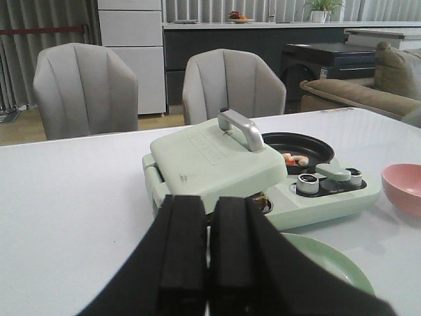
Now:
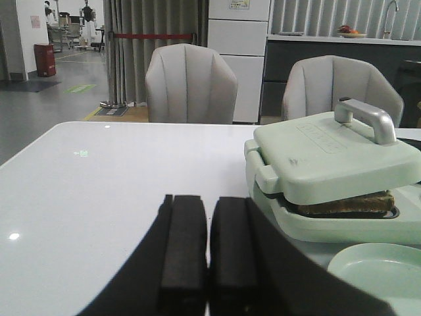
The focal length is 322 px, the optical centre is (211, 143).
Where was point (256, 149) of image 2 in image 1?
[153, 165]
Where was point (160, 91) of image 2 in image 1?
[52, 96]
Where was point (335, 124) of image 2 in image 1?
[219, 132]
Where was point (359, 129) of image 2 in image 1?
[238, 136]
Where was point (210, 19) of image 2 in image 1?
[100, 10]
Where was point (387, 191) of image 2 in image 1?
[260, 192]
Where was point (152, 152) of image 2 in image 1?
[48, 177]
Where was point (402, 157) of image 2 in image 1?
[268, 163]
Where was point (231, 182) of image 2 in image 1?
[134, 197]
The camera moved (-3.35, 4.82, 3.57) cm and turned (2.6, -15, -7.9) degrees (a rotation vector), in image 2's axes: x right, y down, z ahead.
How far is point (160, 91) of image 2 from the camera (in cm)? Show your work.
Same point in image 1: (52, 96)
Lens distortion: small
With the camera's turn undone = (52, 96) rotated by (-2.6, 15, 7.9) degrees = (153, 100)
Parallax in y = 100 − 91 = 9 px, too small to triangulate
Depth by eye ≈ 163.4 cm
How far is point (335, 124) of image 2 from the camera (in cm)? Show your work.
Same point in image 1: (219, 132)
Lens distortion: small
With the camera's turn undone = (219, 132) rotated by (-2.6, 15, 7.9) degrees = (306, 154)
Parallax in y = 154 − 124 = 30 px
Pixels from centre = 154 − 143 = 11 px
Depth = (focal length × move down − pixels from centre × move ahead) / parallax = (322 × 4.82 − 11 × 3.57) / 30 = (1552.04 − 39.27) / 30 = 1512.77 / 30 = 50.4 cm
